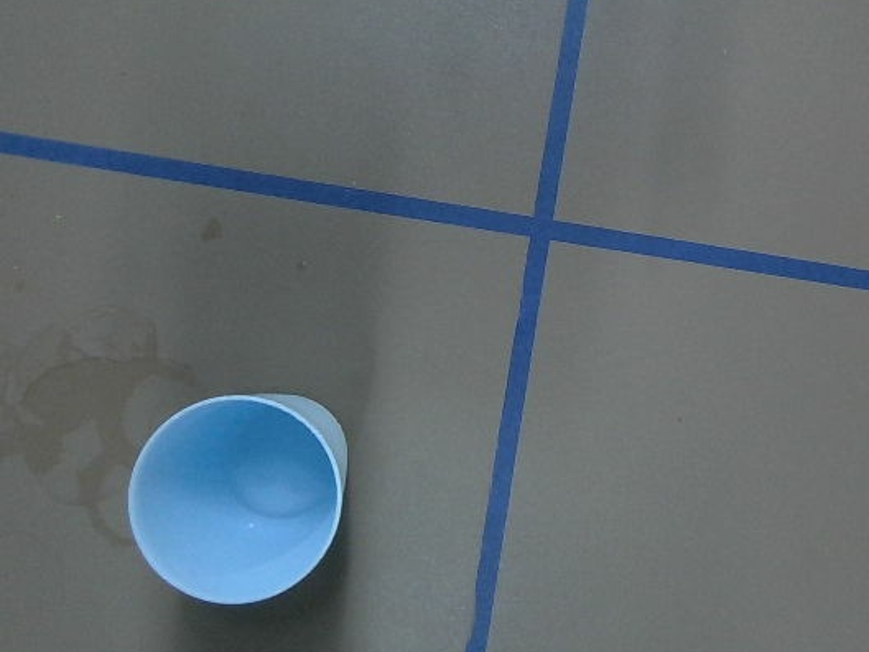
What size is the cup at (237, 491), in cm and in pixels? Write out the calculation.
Actual span ≈ 8.8 cm
Endpoints: (237, 395), (237, 603)
Apparent span = 603 − 395 = 208 px
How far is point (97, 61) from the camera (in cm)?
35.9
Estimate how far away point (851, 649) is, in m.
0.391
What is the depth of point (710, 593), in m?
0.384
